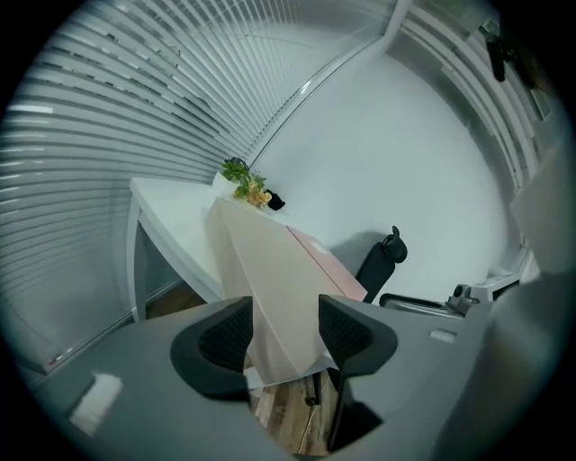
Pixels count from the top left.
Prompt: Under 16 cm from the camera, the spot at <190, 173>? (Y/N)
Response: N

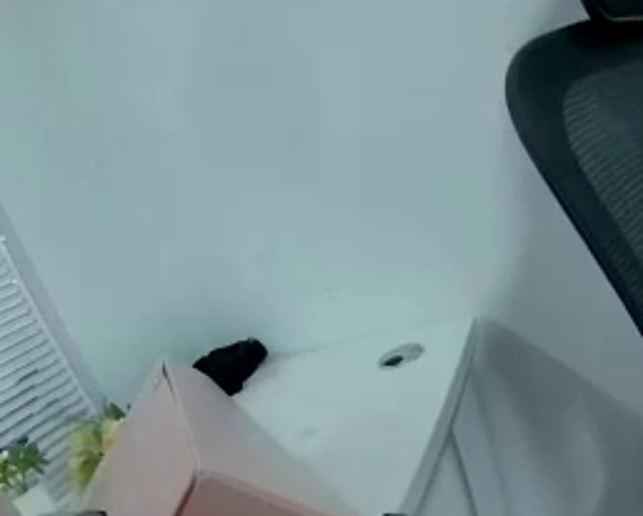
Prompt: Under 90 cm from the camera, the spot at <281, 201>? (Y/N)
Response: Y

